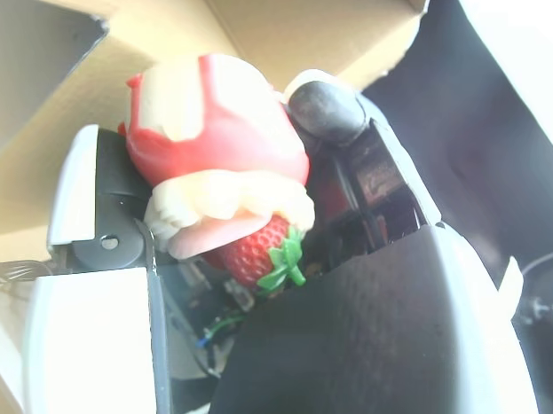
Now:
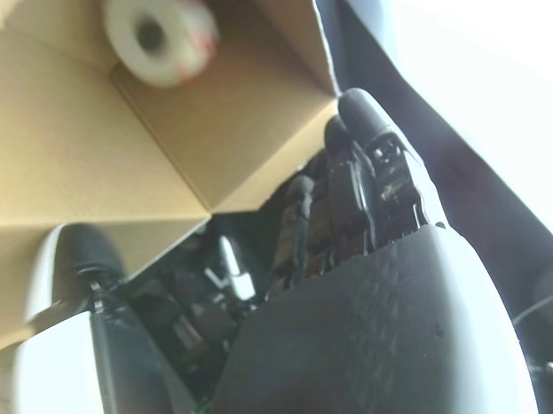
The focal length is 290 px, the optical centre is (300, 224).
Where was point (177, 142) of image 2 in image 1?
[251, 45]
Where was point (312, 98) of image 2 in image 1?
[395, 10]
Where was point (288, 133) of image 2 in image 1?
[366, 43]
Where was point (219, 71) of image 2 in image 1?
out of view
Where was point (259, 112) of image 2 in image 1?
[339, 19]
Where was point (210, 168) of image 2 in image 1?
[283, 74]
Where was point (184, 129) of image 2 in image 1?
[259, 32]
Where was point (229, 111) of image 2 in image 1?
[308, 16]
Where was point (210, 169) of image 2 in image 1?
[283, 75]
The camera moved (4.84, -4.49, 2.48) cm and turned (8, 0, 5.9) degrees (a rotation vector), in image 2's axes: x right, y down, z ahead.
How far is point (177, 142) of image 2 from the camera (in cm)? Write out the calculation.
In image 1: (251, 45)
Lens distortion: small
Without the rotation = (251, 45) rotated by (-8, 0, -5.9) degrees = (240, 102)
Shift in x = 240 - 177 = 63 px
Pixels from centre = 240 - 300 = -60 px
Depth = (focal length * move right - pixels from centre * move ahead) / shift = (290 * 4.84 - (-60) * 2.48) / 63 = (1403.6 - (-148.8)) / 63 = 1552.4 / 63 = 24.6 cm
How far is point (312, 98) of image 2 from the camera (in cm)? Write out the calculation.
In image 1: (395, 10)
Lens distortion: small
Without the rotation = (395, 10) rotated by (-8, 0, -5.9) degrees = (368, 59)
Shift in x = 368 - 312 = 56 px
Pixels from centre = 368 - 300 = 68 px
Depth = (focal length * move right - pixels from centre * move ahead) / shift = (290 * 4.84 - 68 * 2.48) / 56 = (1403.6 - 168.64) / 56 = 1234.96 / 56 = 22.1 cm
